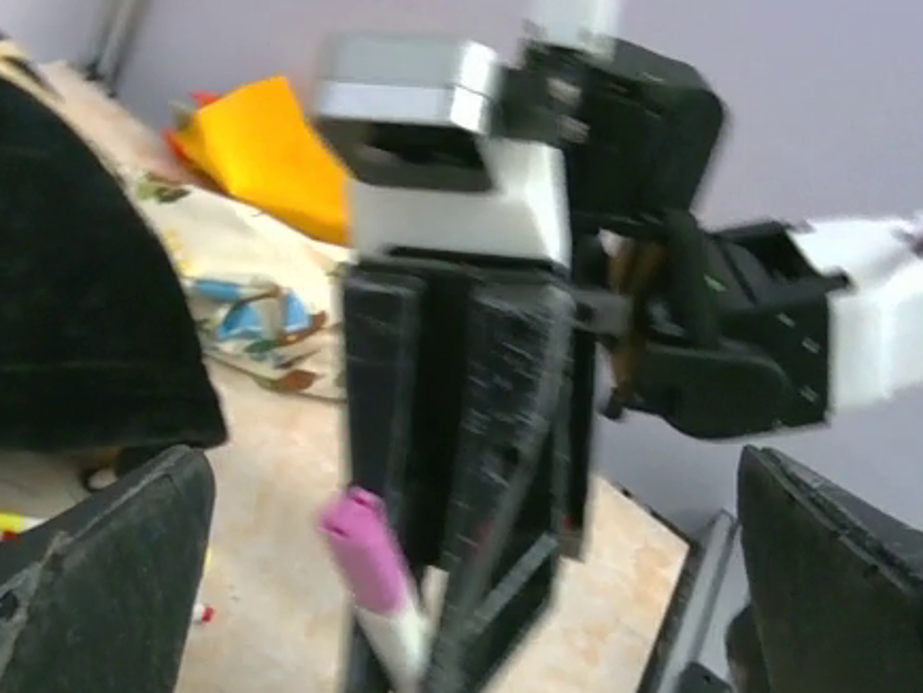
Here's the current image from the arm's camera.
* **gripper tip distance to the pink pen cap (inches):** 1.9
